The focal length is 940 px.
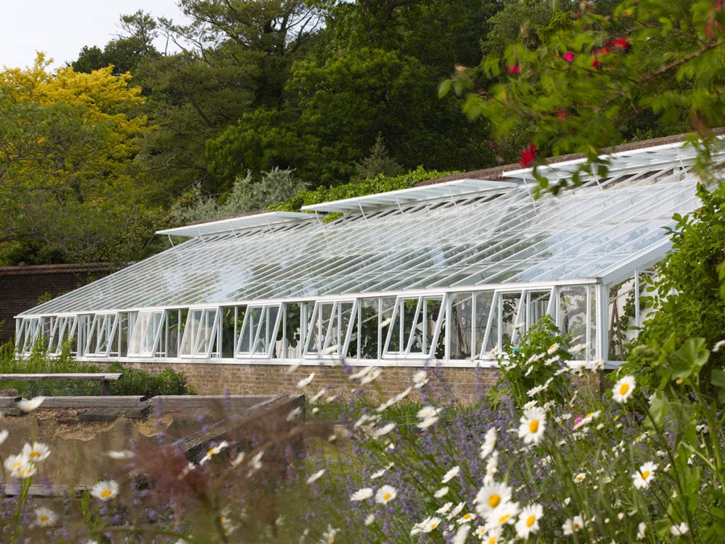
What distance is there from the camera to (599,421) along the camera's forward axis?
3.35 metres

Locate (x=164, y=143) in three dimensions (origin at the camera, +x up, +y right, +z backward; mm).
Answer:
(5126, -7893, -37594)

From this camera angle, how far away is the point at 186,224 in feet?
104

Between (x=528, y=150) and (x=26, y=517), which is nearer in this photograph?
(x=528, y=150)

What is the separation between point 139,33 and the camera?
1674 inches

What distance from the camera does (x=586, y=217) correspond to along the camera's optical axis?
15.6 m

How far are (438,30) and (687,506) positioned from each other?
3651 centimetres

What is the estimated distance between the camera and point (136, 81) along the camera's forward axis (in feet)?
145

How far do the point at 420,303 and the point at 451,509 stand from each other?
11.5 metres

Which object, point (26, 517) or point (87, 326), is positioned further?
point (87, 326)

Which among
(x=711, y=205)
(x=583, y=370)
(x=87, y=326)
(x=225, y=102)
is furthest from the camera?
(x=225, y=102)

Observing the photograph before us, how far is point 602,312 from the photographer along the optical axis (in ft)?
40.6

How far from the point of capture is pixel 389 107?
35.8 metres

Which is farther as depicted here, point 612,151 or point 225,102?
point 225,102

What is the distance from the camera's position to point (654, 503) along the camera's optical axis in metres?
3.20

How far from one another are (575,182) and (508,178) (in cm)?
1725

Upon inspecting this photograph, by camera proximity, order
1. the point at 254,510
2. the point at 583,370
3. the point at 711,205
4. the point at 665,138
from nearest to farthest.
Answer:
the point at 254,510 < the point at 583,370 < the point at 711,205 < the point at 665,138

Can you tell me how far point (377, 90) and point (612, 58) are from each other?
3304 cm

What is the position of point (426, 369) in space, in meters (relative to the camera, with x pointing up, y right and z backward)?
(-1.41, 0.93, -13.70)

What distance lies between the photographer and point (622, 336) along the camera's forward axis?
1291 cm

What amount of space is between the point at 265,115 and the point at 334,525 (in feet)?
109

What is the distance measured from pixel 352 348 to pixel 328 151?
1909 centimetres

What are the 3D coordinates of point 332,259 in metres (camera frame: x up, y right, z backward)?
(0.25, -0.61, -19.14)
